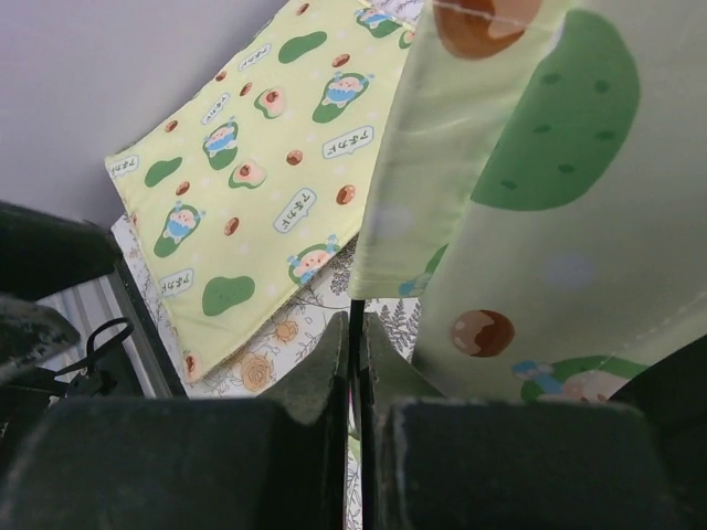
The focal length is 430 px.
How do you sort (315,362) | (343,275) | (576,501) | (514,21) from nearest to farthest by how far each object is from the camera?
(576,501) < (514,21) < (315,362) < (343,275)

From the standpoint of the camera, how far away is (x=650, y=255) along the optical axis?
0.096 m

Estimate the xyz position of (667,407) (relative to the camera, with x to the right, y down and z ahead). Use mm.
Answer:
(149, 66, 205)

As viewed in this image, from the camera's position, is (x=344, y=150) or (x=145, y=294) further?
(x=145, y=294)

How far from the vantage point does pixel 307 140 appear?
1.251ft

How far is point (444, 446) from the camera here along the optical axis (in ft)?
0.103

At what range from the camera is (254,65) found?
466 mm

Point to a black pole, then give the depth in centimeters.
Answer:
[356,315], 13.3 centimeters

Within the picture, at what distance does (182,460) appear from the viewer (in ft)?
0.101

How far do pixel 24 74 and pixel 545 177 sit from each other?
532mm

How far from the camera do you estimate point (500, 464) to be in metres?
0.031

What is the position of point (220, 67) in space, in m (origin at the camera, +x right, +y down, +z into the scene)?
(-0.170, -0.250, 0.531)

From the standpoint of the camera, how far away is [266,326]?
0.344m

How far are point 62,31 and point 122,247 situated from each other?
0.725 ft

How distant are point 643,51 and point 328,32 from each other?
16.40 inches

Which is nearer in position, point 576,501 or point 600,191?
point 576,501

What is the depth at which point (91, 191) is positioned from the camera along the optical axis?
52.9 cm

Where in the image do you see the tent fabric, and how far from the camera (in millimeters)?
(530, 166), 86 millimeters

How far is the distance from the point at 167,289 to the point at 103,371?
96mm
